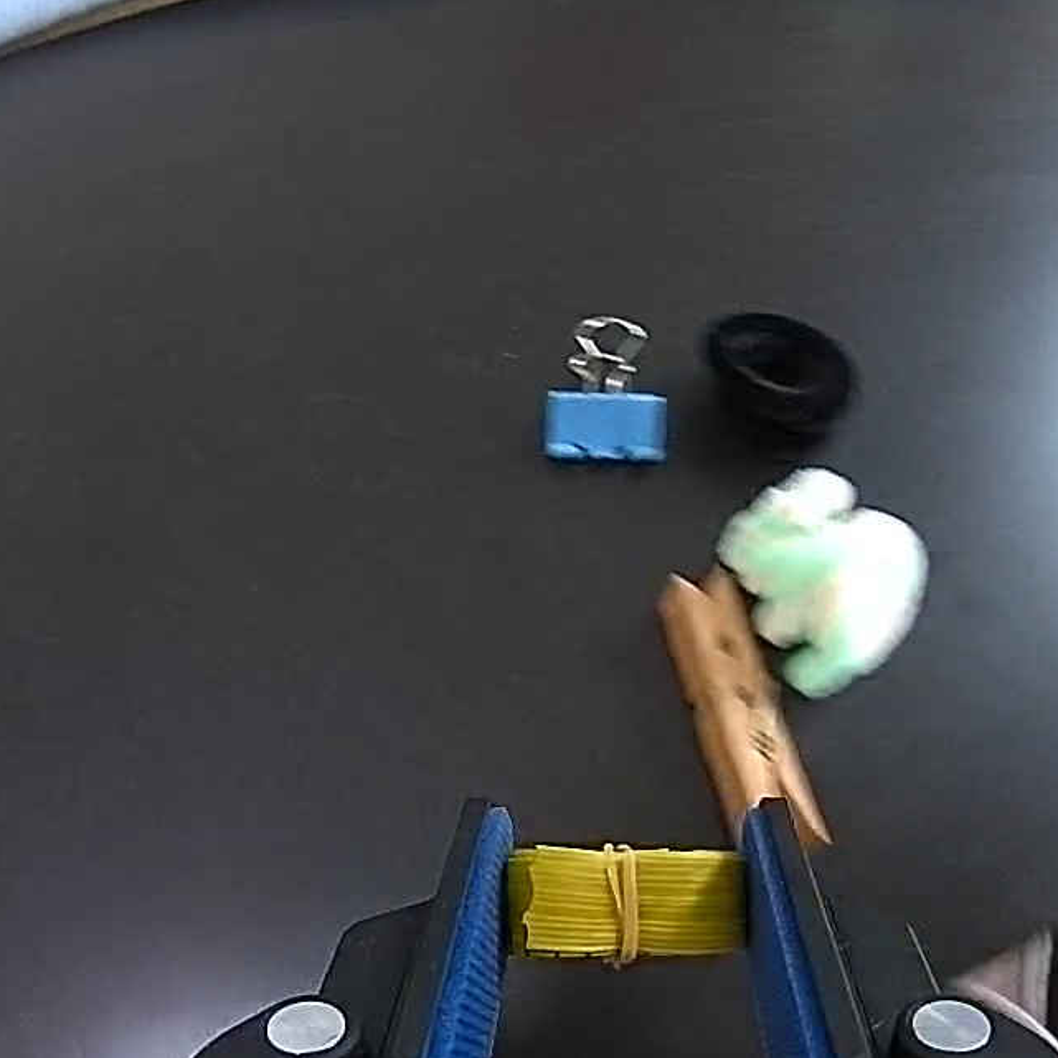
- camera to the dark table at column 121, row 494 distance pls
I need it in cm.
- Its depth is about 21.9 cm.
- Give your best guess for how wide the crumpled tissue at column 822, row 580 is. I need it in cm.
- Approximately 3.9 cm.
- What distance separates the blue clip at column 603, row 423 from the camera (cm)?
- Its depth is about 23.3 cm.
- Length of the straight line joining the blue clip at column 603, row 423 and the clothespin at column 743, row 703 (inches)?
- Somewhere around 2.9 in.
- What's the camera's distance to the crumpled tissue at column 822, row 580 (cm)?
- 19.5 cm or so.
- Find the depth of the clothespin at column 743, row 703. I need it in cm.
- Roughly 20.1 cm from the viewpoint.
